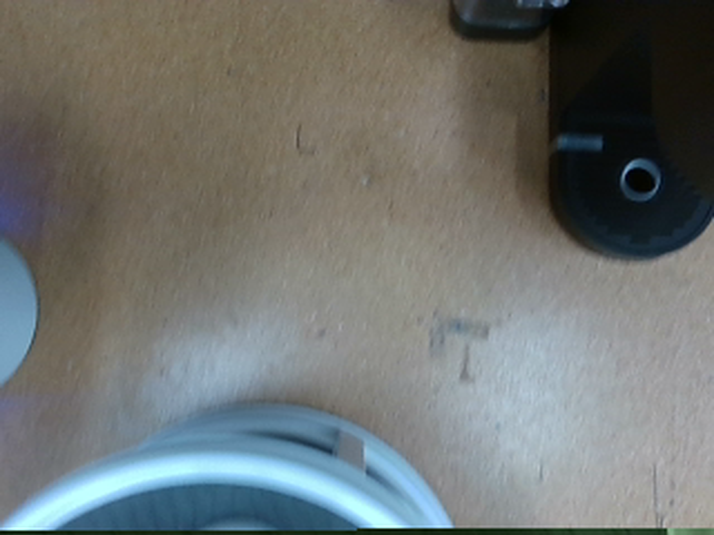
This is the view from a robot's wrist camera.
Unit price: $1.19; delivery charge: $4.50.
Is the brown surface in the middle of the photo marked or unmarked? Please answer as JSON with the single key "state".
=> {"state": "marked"}
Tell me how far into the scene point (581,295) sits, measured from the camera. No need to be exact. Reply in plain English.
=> From the lens, point (581,295) is about 52cm away.
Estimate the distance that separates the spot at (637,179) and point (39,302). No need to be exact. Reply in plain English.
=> The spot at (637,179) and point (39,302) sit about 46cm from each other.
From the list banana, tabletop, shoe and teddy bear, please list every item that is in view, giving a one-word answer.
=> Tabletop
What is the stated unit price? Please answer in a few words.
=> $1.19 per unit
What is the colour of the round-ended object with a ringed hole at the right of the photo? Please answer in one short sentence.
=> The object is black.
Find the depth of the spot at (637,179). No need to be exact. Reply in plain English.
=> The estimated depth of the spot at (637,179) from the camera is 50cm.
